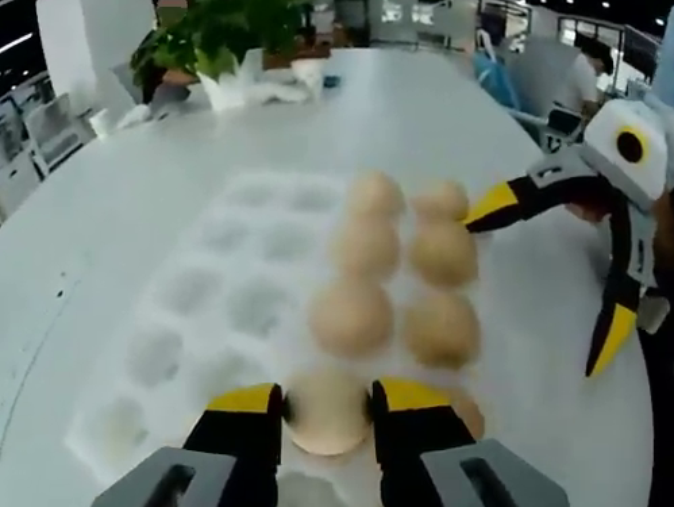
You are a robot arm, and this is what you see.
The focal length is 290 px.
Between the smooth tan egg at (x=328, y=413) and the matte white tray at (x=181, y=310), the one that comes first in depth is the smooth tan egg.
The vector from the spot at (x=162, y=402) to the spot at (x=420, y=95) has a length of 692 millimetres.
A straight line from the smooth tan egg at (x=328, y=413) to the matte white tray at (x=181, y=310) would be 117 millimetres long.
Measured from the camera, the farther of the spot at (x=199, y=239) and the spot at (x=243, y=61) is the spot at (x=243, y=61).
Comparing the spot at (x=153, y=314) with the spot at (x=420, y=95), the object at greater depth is the spot at (x=420, y=95).
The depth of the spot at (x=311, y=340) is 148 millimetres.
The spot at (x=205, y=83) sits 503 millimetres from the camera.
